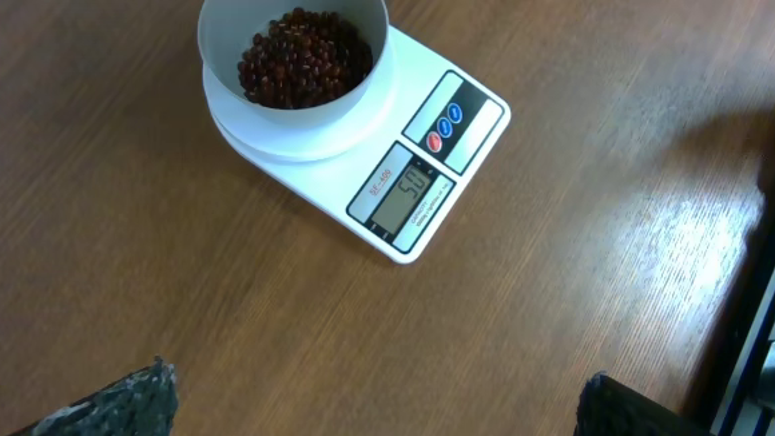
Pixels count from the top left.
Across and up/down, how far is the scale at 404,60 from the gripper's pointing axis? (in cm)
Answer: 1.5cm right; 5.0cm up
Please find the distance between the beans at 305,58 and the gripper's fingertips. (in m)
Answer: 0.274m
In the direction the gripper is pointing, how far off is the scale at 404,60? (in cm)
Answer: 29.4cm
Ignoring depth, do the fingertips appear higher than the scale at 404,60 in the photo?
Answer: no
